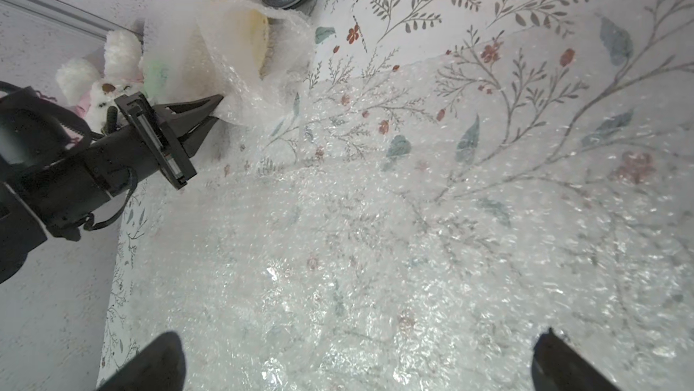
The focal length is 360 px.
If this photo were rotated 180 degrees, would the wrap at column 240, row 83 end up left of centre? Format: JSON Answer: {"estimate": "no"}
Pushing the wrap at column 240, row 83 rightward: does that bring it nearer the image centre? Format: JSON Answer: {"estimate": "yes"}
